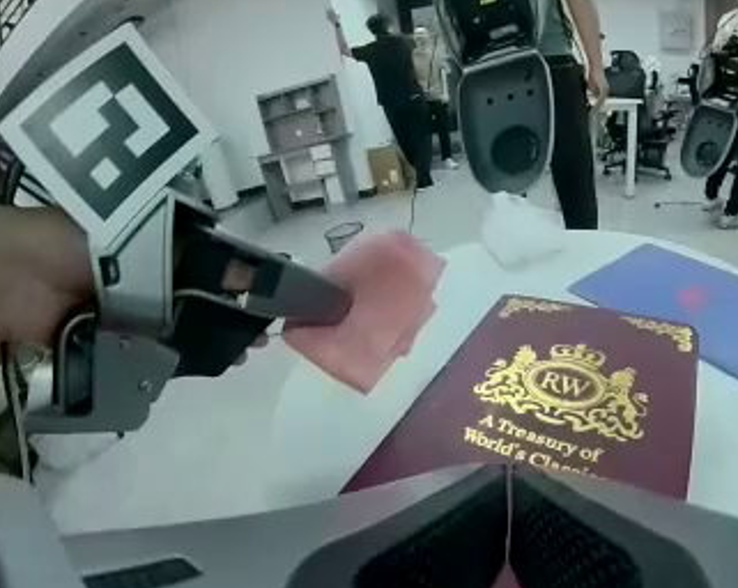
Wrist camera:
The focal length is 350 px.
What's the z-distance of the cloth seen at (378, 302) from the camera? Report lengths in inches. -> Looks like 9.6 in.
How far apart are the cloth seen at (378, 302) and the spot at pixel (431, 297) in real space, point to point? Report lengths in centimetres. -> Roughly 4.3 cm.
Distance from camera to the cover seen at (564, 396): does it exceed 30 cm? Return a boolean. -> false
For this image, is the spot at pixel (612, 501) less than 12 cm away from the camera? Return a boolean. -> true
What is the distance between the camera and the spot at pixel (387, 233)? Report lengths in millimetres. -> The depth is 252 mm.
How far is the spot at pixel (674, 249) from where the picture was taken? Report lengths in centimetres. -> It's about 30.3 cm away.
